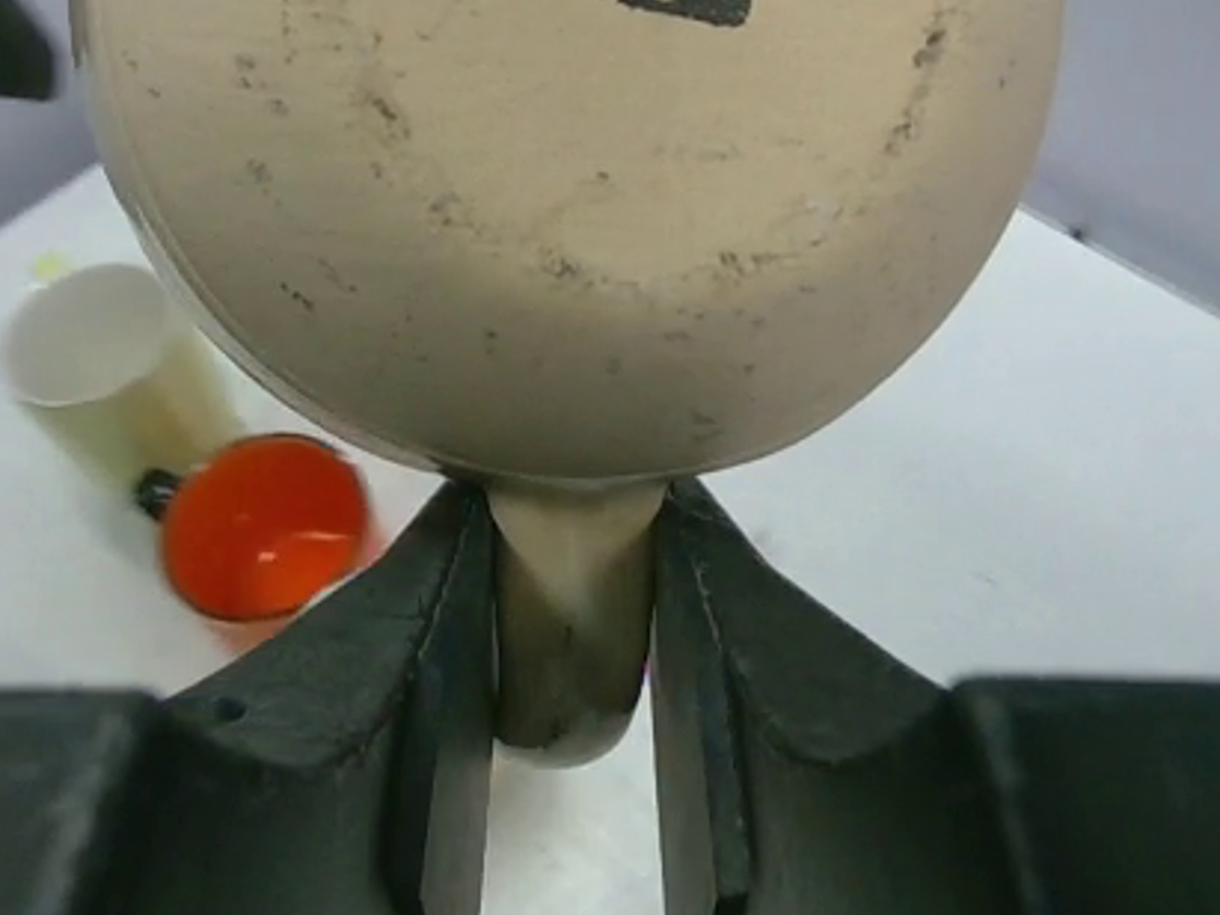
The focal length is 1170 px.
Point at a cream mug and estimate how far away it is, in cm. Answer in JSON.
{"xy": [568, 10], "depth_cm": 8.6}
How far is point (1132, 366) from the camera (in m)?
0.594
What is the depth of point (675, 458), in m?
0.104
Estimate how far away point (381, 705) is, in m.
0.074
